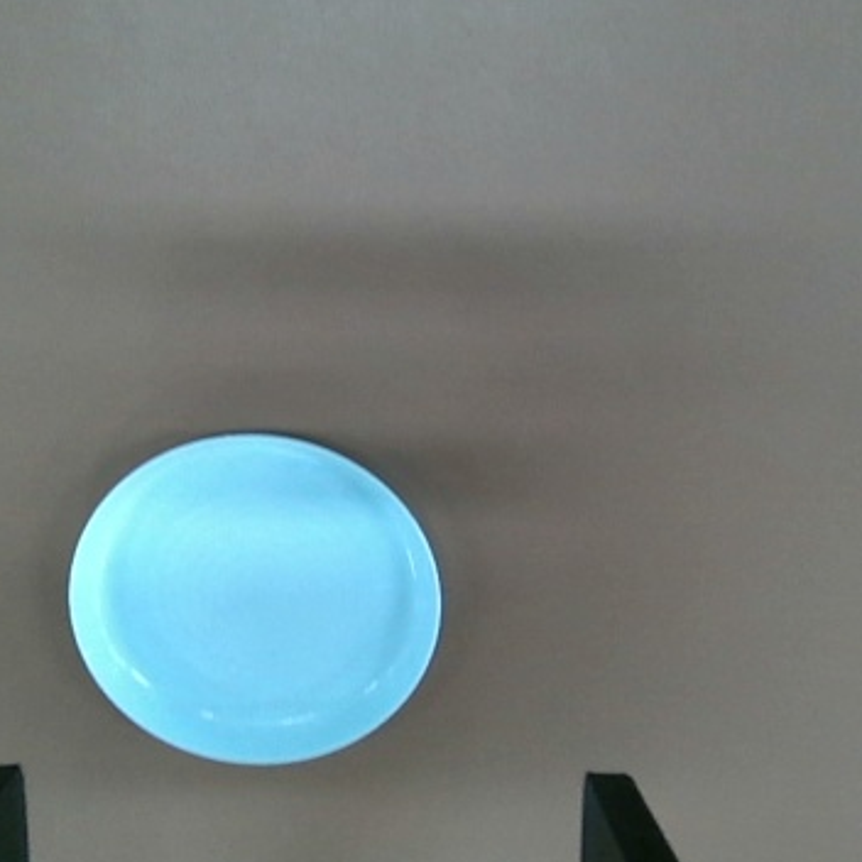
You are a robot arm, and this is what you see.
quick check: the pale blue plate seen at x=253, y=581 left or right of the tool tip
left
Along the gripper's forward direction, how far do the fingertips have left to the pale blue plate? I need it in centimeters.
32.1
